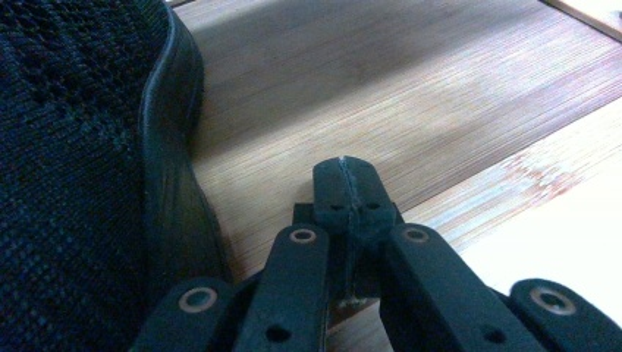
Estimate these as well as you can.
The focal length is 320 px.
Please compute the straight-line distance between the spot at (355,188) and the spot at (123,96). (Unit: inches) around 3.3 inches
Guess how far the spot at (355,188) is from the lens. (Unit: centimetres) around 8.5 centimetres
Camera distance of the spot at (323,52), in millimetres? around 164 millimetres
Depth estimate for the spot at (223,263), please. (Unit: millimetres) around 101 millimetres
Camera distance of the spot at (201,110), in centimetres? around 15.1 centimetres
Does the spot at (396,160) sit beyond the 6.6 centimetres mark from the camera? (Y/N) Y
